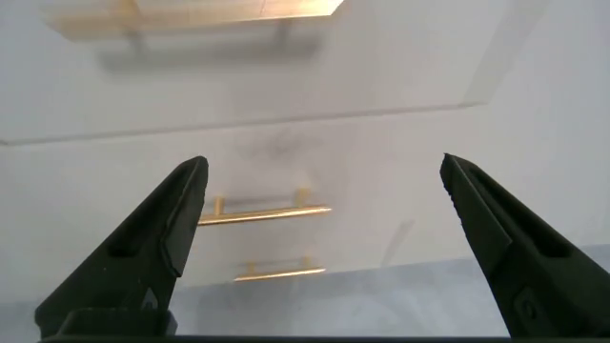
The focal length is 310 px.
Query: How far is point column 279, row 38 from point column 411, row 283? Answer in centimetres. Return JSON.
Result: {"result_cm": 69.2}
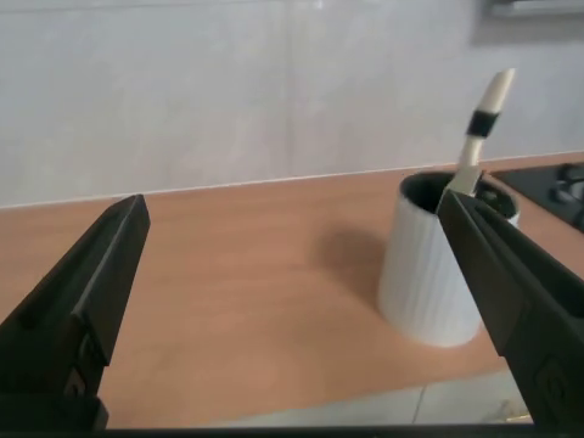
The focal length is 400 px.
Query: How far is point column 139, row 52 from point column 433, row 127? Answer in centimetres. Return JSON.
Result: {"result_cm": 72.6}
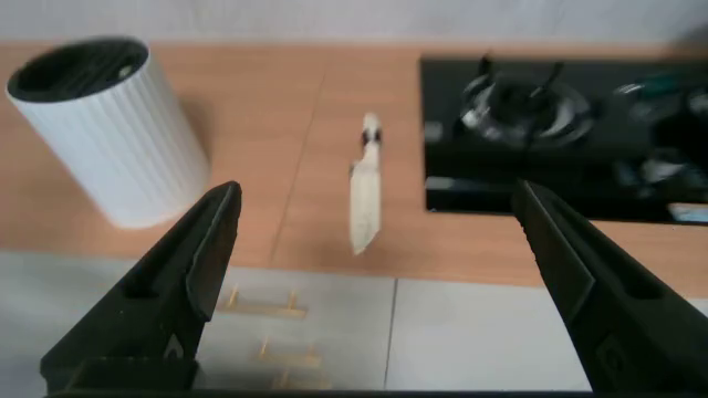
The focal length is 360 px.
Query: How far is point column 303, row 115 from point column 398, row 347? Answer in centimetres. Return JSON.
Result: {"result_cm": 40.2}
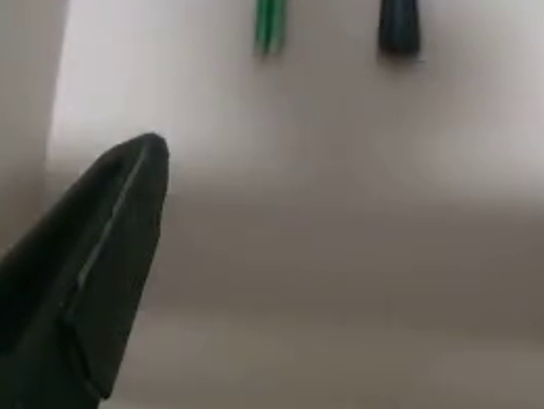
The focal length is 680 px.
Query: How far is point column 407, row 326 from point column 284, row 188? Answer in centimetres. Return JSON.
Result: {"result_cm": 9.1}
